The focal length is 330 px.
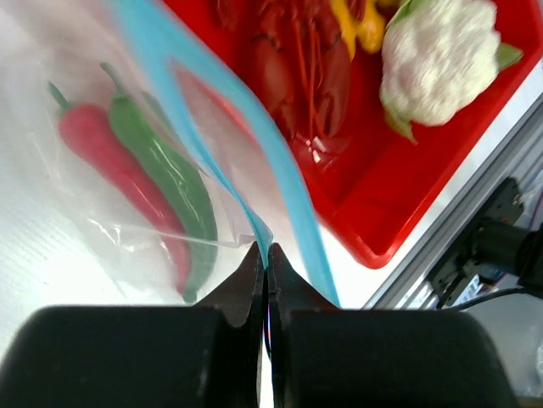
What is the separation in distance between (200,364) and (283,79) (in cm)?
24.6

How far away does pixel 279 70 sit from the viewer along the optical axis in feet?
0.806

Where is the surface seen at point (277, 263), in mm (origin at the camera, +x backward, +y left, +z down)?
(-113, -2, 19)

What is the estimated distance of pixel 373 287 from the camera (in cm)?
38.8

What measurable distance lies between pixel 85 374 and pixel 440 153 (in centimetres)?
32.5

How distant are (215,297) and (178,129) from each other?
0.207 metres

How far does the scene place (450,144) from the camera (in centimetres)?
29.9

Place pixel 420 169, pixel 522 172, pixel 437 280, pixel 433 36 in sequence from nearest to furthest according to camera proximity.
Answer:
pixel 433 36
pixel 420 169
pixel 437 280
pixel 522 172

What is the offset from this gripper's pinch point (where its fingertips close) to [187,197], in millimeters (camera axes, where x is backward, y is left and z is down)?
(-128, 69, -27)

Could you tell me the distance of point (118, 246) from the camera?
25.9cm

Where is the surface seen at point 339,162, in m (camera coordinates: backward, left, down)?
(-0.324, -0.065, -0.043)

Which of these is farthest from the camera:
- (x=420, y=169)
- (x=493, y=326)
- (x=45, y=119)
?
(x=493, y=326)

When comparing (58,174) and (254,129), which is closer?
(58,174)

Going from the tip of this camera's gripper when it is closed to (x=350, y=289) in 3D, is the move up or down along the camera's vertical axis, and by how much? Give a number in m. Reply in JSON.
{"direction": "down", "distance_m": 0.073}

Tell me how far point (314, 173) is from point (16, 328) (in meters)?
0.262

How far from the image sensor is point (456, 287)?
452 mm

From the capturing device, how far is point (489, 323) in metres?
0.517

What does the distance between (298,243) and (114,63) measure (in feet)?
0.703

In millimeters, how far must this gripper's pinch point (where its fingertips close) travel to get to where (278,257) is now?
31

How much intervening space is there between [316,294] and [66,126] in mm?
222

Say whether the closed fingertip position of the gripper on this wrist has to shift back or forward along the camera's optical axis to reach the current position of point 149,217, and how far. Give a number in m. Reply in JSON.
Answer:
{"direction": "forward", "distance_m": 0.117}

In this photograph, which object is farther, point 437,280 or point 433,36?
point 437,280

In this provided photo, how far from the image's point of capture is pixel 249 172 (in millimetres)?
290

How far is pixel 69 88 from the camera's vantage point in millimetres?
222

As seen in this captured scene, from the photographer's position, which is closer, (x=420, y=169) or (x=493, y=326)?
(x=420, y=169)

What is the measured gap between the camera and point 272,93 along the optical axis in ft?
0.828

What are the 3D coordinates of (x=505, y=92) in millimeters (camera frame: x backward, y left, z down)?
(-304, -216, -107)
